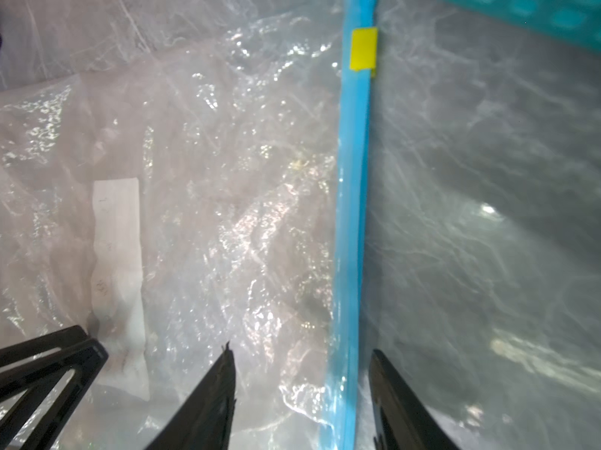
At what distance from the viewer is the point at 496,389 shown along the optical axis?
3.55 inches

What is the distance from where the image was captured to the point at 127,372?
173mm

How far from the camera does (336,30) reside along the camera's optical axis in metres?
0.103

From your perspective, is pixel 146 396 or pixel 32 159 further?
pixel 32 159

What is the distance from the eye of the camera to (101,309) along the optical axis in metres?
0.180

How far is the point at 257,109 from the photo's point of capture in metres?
0.120

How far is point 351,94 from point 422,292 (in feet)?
0.254

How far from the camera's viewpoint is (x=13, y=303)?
0.233 metres

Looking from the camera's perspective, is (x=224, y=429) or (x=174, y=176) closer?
(x=224, y=429)

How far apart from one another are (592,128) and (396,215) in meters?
0.061

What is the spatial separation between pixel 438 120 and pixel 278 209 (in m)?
0.073

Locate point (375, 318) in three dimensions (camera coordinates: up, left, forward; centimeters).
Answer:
(-3.6, -3.1, 10.6)

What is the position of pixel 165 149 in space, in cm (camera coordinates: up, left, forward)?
(4.1, 7.7, 14.6)

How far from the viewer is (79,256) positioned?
186mm

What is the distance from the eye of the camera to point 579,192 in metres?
0.078

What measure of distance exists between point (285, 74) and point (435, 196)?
81 mm

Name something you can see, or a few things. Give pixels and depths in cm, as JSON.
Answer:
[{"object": "yellow slider", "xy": [363, 50], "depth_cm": 9.4}]
